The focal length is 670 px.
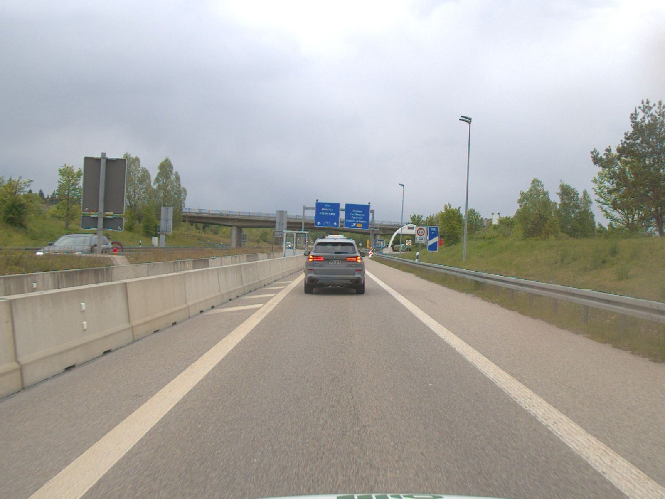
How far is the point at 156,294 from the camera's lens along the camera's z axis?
468 inches

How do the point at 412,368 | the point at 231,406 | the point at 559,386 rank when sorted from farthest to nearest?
the point at 412,368 > the point at 559,386 > the point at 231,406

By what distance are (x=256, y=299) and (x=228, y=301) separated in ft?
4.25

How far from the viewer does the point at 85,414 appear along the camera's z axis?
608 cm

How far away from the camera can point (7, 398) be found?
6.61m

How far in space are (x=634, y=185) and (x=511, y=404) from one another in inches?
1259

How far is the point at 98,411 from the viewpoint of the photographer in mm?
6228

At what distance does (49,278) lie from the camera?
47.5 feet

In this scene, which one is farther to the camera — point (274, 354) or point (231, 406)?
point (274, 354)

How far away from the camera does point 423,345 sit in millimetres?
10645

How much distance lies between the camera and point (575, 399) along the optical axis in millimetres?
6828

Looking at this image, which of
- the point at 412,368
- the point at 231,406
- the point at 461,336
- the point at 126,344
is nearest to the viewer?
the point at 231,406

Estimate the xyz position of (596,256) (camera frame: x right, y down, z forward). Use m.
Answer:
(11.03, 0.27, 27.66)

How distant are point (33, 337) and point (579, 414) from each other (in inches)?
223

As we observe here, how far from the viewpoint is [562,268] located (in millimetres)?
30126

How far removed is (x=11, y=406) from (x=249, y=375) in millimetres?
2601

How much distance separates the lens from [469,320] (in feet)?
47.6

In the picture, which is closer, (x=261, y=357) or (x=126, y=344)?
(x=261, y=357)

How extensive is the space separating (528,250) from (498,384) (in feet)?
120

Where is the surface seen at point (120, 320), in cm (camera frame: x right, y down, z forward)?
(-313, 100, 1004)

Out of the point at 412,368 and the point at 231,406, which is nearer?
the point at 231,406

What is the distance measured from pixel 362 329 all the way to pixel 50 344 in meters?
6.19

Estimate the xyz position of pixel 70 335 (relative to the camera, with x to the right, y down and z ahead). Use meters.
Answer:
(-3.18, 1.00, 8.27)
